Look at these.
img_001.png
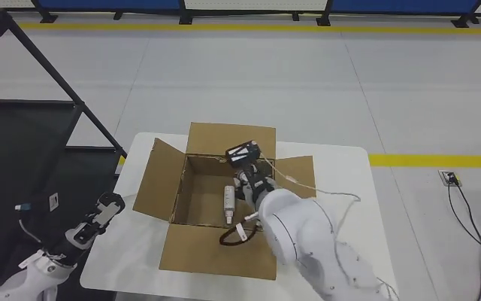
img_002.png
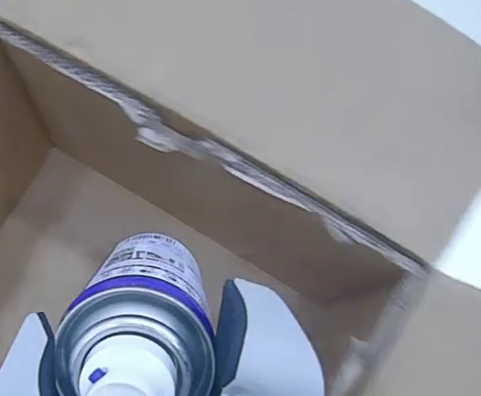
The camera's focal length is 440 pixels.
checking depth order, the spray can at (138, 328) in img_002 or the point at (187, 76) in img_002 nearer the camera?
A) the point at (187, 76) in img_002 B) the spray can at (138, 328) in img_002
B
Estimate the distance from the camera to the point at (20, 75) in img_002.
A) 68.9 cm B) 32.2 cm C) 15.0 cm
B
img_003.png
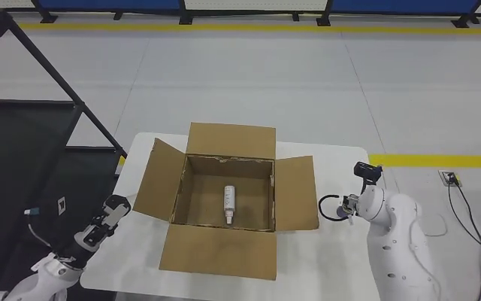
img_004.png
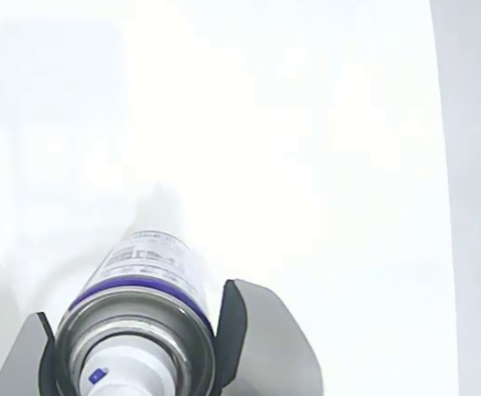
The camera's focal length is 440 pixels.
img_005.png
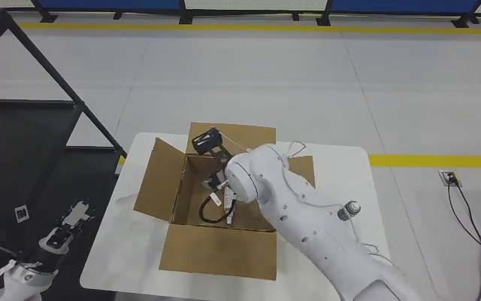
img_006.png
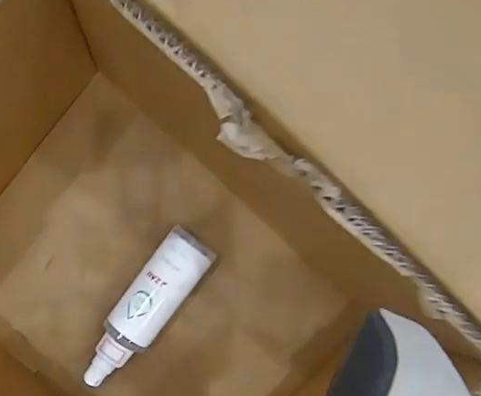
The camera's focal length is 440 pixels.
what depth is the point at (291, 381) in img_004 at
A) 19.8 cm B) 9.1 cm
B
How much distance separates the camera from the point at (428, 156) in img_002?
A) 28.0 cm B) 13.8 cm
A
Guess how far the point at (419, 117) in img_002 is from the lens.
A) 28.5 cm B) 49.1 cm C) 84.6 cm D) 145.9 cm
A
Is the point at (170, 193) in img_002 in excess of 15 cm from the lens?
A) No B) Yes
B
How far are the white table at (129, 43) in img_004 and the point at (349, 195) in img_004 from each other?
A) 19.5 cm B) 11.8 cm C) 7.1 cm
B
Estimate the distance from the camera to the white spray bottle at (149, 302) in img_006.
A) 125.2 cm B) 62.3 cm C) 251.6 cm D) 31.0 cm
D
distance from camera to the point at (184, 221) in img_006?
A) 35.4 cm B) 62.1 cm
A
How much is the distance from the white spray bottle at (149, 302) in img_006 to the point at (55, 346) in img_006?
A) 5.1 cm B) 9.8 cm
B
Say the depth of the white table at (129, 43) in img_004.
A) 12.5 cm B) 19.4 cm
B
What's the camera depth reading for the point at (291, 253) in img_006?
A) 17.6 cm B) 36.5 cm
B
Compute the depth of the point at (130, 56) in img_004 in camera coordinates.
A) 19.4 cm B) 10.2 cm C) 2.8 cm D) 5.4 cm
A
